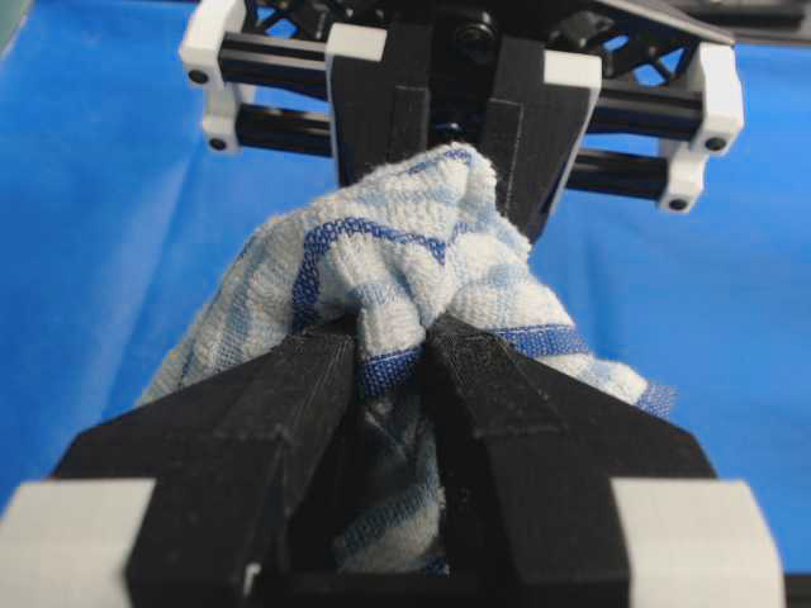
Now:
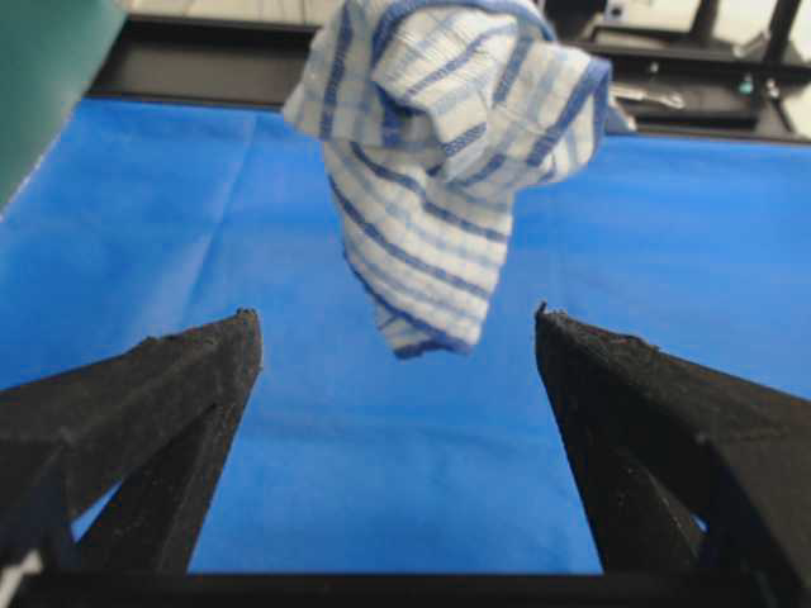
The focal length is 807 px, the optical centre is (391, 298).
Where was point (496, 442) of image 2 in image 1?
hidden
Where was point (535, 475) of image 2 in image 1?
hidden
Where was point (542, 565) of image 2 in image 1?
hidden
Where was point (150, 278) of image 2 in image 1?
[122, 211]
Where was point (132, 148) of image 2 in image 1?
[98, 50]
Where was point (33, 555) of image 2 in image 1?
on the gripper
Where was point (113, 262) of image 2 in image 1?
[80, 193]
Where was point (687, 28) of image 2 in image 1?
out of view
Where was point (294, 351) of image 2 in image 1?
hidden
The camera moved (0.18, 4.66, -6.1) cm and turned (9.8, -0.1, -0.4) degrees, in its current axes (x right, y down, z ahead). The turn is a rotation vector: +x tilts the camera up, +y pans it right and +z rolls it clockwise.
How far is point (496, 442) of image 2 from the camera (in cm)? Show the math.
Match in image 1: hidden, so can't triangulate
Estimated depth ≈ 48.1 cm
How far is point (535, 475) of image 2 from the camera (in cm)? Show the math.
Match in image 1: hidden, so can't triangulate
Estimated depth ≈ 46.3 cm
